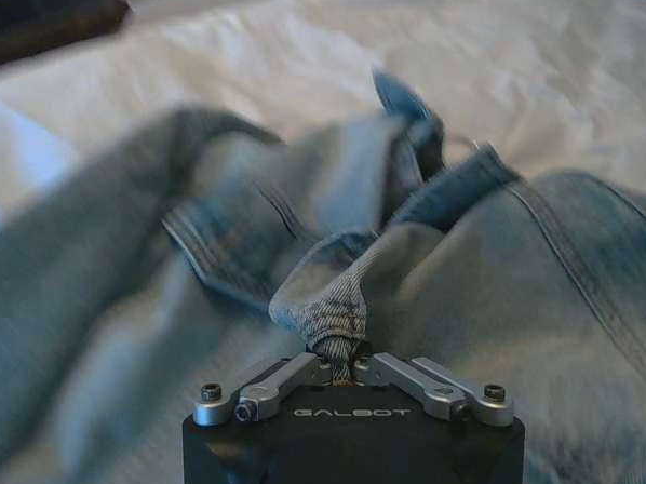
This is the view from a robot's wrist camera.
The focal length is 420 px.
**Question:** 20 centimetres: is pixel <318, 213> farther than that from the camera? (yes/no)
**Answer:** Yes.

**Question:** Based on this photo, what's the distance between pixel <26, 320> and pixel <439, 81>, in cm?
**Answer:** 54.7 centimetres.

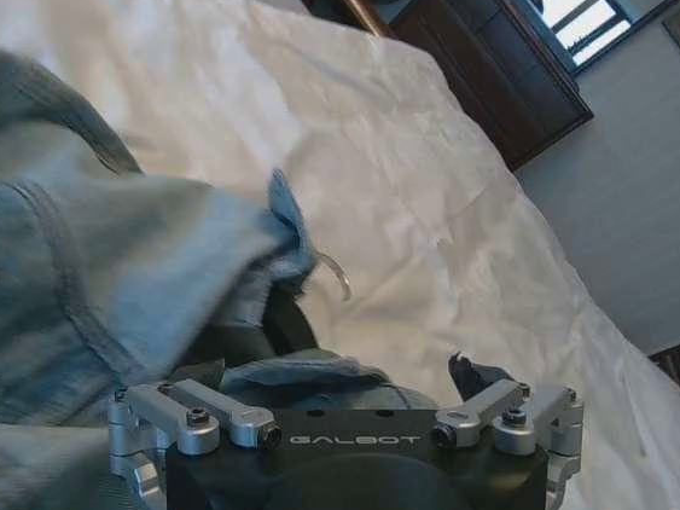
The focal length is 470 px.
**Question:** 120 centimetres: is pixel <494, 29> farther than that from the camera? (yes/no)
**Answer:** Yes.

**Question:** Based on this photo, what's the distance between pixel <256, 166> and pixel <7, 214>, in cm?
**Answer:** 28.3 centimetres.

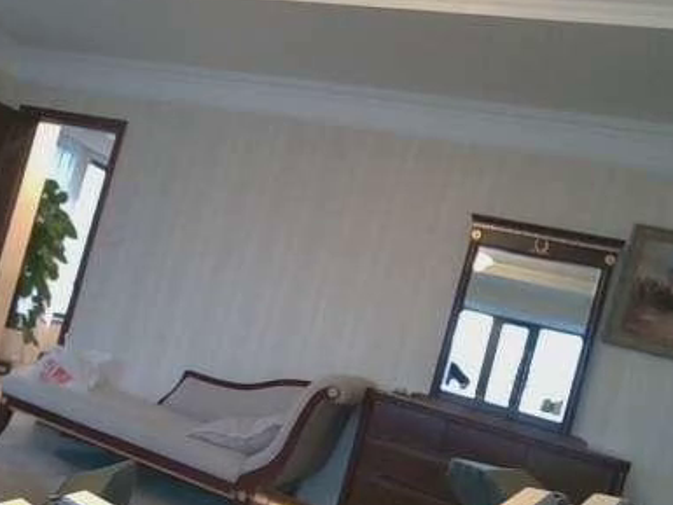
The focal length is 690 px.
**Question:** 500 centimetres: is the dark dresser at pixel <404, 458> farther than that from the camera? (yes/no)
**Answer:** No.

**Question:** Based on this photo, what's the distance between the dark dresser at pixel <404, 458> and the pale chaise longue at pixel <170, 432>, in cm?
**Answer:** 117.0 centimetres.

